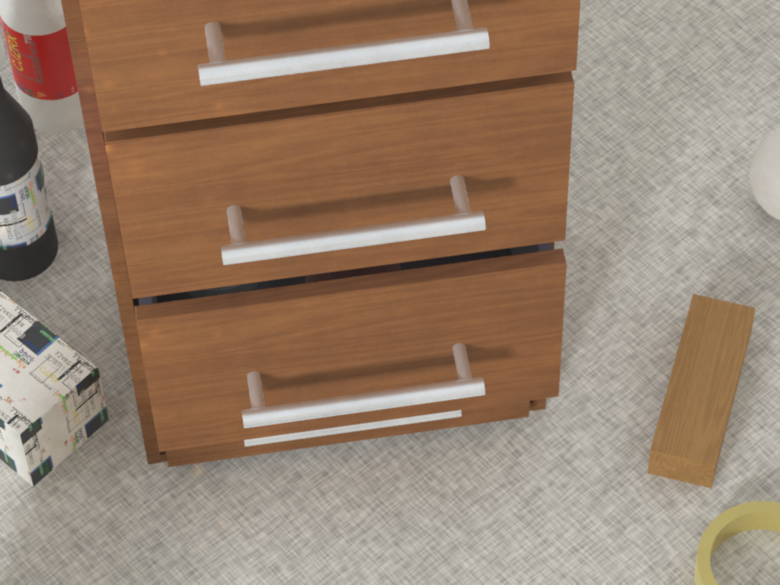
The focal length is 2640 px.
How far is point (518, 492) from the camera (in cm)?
181.7
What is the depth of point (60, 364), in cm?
180.3
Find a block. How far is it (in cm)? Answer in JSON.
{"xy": [701, 391], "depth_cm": 182.4}
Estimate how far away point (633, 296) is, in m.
1.908
